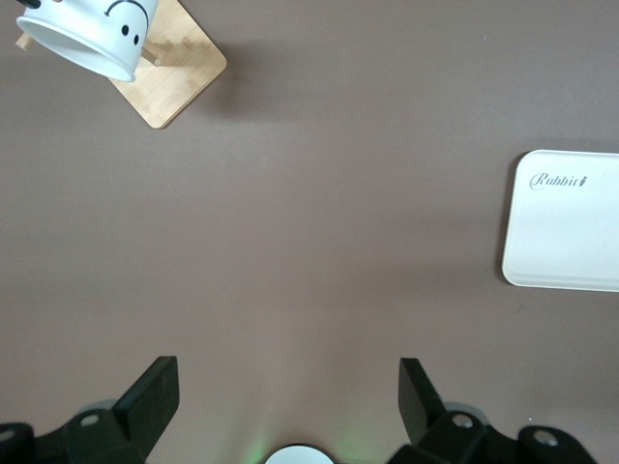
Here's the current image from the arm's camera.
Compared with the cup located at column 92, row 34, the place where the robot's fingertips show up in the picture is lower.
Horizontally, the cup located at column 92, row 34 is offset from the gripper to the left.
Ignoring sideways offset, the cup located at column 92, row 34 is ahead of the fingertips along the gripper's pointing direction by 16.5 cm.
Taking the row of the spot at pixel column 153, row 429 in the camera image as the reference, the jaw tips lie above it.
